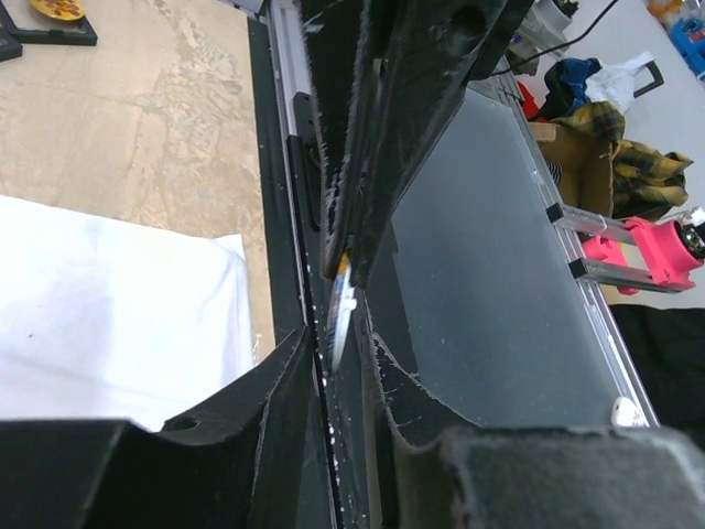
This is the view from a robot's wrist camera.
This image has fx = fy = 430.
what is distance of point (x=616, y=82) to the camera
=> Approx. 191 cm.
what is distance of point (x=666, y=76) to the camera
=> Approx. 208 cm.
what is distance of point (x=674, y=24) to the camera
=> Approx. 217 cm.
